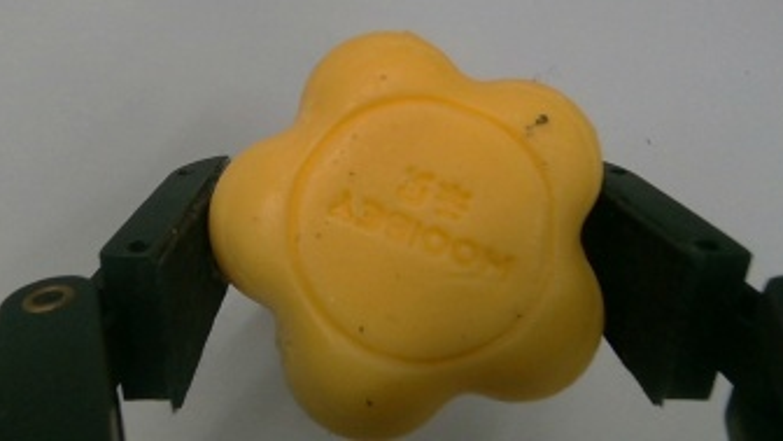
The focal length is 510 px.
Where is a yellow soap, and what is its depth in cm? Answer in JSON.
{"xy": [399, 213], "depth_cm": 6.8}
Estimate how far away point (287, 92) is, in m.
0.164
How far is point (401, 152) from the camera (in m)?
0.069
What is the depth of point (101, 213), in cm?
14.9
